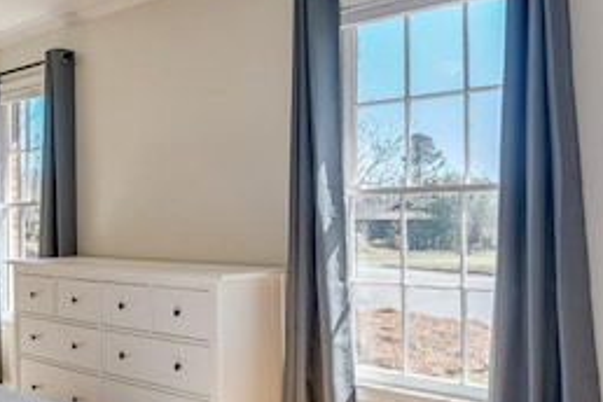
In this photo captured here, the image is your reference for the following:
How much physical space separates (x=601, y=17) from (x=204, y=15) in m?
1.85

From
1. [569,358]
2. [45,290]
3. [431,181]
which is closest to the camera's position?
[569,358]

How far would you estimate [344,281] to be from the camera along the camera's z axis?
128 inches

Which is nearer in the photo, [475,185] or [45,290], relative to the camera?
[475,185]

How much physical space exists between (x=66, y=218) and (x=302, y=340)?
1968mm

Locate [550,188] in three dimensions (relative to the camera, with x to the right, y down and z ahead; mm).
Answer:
(799, -41, 2792)

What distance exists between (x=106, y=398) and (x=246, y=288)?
0.92 m

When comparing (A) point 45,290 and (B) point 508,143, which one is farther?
(A) point 45,290

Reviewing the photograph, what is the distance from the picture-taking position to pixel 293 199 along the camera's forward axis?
3333mm

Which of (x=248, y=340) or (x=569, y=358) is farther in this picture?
(x=248, y=340)

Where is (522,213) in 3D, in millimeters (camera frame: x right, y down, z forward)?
(724, 46, 2833)

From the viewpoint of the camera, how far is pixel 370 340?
3.34 m

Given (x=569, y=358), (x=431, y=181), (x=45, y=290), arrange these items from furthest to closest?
(x=45, y=290) > (x=431, y=181) > (x=569, y=358)

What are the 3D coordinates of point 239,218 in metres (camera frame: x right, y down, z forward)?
(-0.31, 0.09, 3.74)

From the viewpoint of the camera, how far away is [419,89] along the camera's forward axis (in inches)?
128

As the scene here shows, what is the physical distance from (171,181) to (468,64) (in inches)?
65.2

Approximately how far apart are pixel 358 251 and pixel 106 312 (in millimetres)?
1205

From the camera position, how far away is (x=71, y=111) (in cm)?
455

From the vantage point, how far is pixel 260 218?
144 inches

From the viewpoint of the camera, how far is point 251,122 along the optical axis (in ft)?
12.1

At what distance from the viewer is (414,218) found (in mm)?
3250

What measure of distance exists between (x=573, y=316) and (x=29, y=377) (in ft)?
8.78

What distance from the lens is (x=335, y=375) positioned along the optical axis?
125 inches
